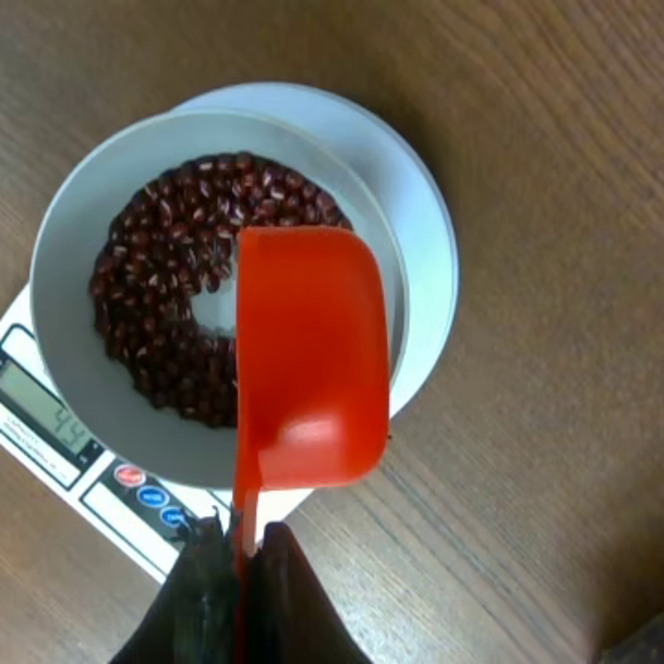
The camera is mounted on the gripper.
<question>Robot self-check: advance 5 cm in gripper direction; still short of the orange scoop? (Y/N)</question>
<answer>N</answer>
<question>I need the approach-axis distance from the fingertips to the scale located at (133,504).</question>
<answer>15 cm</answer>
<question>State the lateral offset of the white bowl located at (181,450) with respect to the gripper tips.</question>
<answer>3 cm to the left</answer>
<question>Does the orange scoop appear on the right-hand side relative to the gripper? (Y/N)</question>
<answer>Y</answer>
